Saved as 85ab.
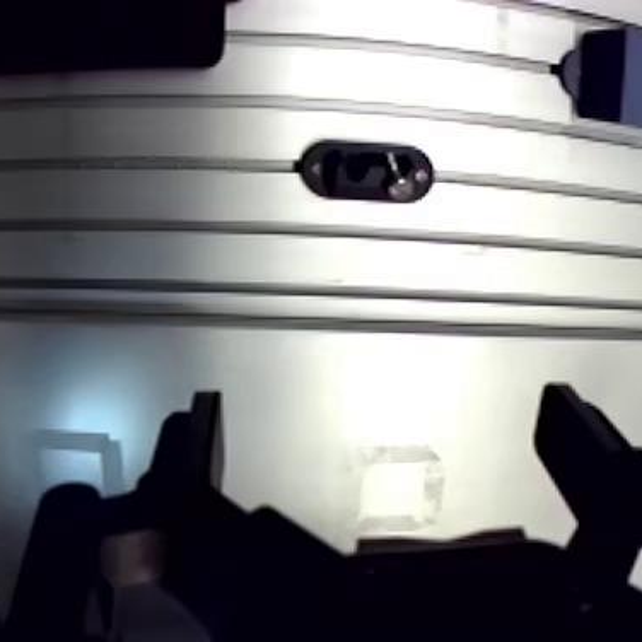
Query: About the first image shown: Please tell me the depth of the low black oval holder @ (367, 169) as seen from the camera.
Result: 48.2 cm
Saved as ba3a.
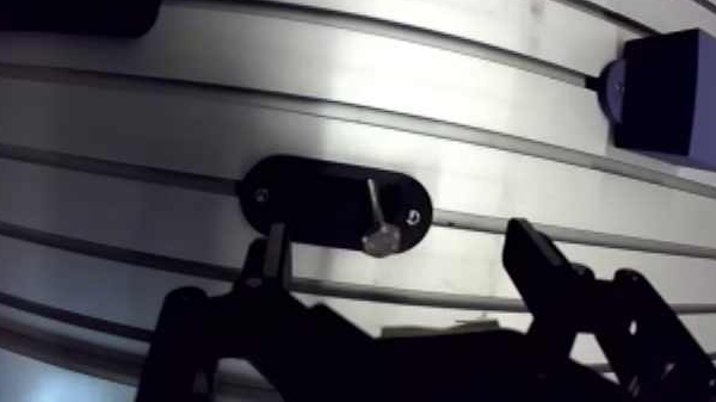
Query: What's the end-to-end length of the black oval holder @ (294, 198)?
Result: 10.8 cm
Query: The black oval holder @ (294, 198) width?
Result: 4.4 cm
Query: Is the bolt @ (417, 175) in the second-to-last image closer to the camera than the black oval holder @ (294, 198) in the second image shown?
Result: no
